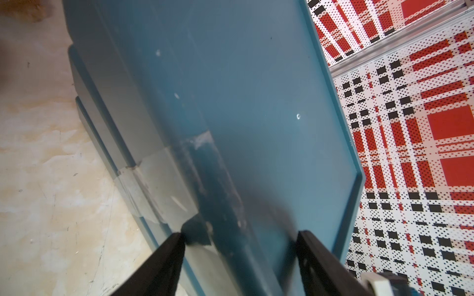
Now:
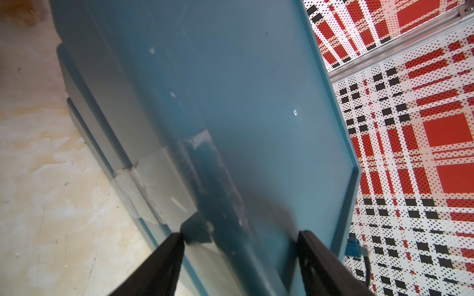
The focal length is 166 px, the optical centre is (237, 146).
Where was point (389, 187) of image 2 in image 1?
[393, 181]
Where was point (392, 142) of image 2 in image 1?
[395, 136]
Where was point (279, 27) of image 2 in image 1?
[280, 17]
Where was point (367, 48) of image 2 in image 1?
[371, 41]
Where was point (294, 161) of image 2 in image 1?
[295, 146]
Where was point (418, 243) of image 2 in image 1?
[421, 237]
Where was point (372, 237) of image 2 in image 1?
[375, 230]
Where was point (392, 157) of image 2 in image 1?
[396, 151]
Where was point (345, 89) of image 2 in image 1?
[348, 83]
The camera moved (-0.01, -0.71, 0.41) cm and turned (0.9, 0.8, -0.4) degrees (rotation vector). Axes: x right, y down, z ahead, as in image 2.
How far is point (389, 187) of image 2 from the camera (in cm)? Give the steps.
In image 1: (393, 181)
Lens distortion: small
Corrected for the turn = (393, 181) rotated by (-0.9, -0.8, 0.4) degrees = (389, 184)
Disparity in y = 184 − 187 = -3 px, too small to triangulate
Estimated depth ≈ 52.6 cm
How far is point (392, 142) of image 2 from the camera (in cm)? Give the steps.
In image 1: (395, 136)
Lens distortion: small
Corrected for the turn = (395, 136) rotated by (-0.9, -0.8, 0.4) degrees = (391, 140)
Disparity in y = 140 − 142 = -2 px, too small to triangulate
Estimated depth ≈ 52.6 cm
